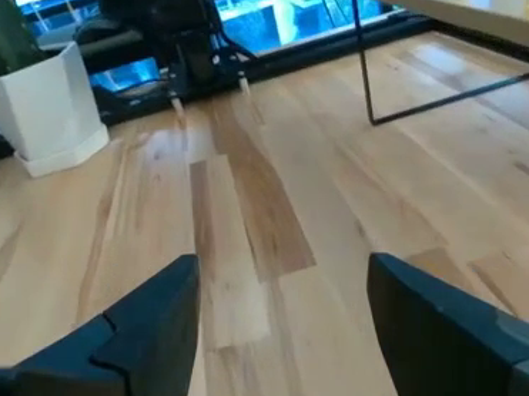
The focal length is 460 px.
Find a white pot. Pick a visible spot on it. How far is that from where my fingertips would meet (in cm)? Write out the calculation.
Where the fingertips would meet: at (291, 270), depth: about 10.9 cm
White pot: at (36, 101), depth: about 56.1 cm
Ahead = object depth - fingertip depth = 56.1 - 10.9 = 45.2 cm
Right of the fingertips: about -26.8 cm
Down from the fingertips: about -12.9 cm
Total distance = sqrt(ahead^2 + right^2 + down^2) = sqrt(45.2^2 + (-26.8)^2 + (-12.9)^2) = 54.1 cm
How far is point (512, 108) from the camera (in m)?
0.450
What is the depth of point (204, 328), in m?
0.306
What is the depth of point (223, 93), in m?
0.722
